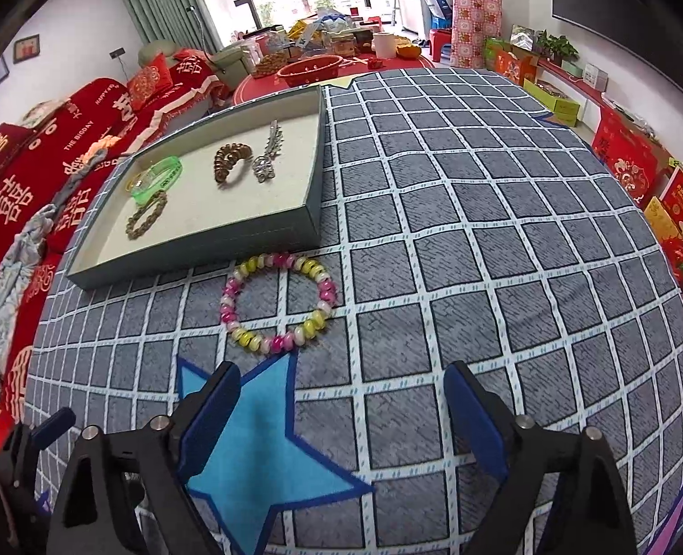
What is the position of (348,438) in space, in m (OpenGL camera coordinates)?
(0.003, -0.075, -0.114)

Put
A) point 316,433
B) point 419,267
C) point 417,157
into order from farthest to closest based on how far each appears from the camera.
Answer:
1. point 417,157
2. point 419,267
3. point 316,433

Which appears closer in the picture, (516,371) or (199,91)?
(516,371)

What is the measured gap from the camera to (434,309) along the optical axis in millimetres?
140

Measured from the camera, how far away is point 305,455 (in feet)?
0.370

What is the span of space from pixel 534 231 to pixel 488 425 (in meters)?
0.142

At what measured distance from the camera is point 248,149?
24.2 cm

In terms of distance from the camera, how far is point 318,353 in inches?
5.48

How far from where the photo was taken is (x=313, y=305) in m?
0.154

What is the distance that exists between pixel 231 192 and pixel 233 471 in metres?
0.215

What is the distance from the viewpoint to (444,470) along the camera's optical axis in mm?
97

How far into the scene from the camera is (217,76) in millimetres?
1699

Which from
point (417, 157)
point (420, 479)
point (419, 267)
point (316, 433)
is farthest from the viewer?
point (417, 157)

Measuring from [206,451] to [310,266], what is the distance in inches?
4.51

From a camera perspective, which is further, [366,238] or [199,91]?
[199,91]

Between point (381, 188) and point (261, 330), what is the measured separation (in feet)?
0.421

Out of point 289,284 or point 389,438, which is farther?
point 289,284

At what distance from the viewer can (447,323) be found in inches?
5.29

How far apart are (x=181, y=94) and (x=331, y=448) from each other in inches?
78.08

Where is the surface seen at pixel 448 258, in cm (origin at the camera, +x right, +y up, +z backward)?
(6.3, 1.2, -15.3)

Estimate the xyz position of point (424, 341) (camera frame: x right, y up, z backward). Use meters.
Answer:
(0.042, -0.032, -0.132)

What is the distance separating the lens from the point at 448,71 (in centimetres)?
31.9

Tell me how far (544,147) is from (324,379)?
0.282 m
